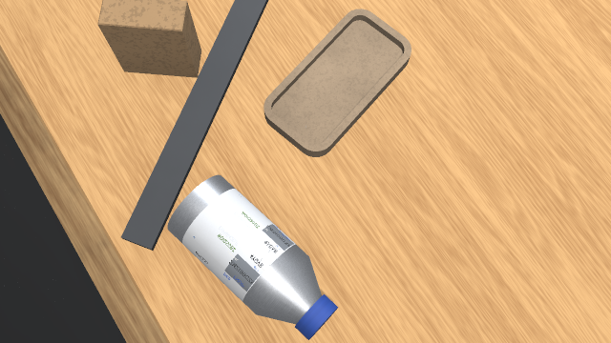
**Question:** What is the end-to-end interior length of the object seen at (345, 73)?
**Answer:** 11 cm

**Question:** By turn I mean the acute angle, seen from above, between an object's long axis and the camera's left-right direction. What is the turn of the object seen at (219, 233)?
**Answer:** 43 deg

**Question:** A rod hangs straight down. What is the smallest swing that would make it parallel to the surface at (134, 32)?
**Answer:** 0 deg

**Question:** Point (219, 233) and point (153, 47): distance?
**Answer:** 15 cm

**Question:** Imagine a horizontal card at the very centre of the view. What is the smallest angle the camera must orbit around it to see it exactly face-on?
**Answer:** 18 deg

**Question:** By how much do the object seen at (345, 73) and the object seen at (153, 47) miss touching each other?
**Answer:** 6 cm

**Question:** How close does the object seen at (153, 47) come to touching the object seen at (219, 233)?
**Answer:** 10 cm

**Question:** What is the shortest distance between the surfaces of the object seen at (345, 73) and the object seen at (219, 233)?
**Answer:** 6 cm

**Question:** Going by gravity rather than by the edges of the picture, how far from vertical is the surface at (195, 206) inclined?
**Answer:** 82 deg

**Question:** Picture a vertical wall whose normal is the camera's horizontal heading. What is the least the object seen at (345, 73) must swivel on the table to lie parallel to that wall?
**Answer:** 49 deg

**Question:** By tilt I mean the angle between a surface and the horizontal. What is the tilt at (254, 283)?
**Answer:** 31 deg

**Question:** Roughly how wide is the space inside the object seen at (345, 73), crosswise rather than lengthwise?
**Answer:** 5 cm

